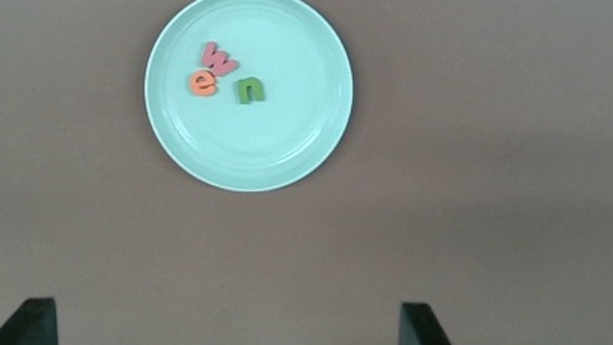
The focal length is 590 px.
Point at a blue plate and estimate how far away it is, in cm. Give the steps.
Location: (256, 145)
Edge pixels: (145, 88), (351, 88)
Apparent size = 351 - 145 = 206 px
Physical size ≈ 19.7 cm
Distance = focal length * physical size / apparent size = 590 * 19.7 / 206 = 56.4 cm
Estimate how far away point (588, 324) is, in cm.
62.3
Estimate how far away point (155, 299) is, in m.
0.62
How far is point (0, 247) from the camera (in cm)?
61.7
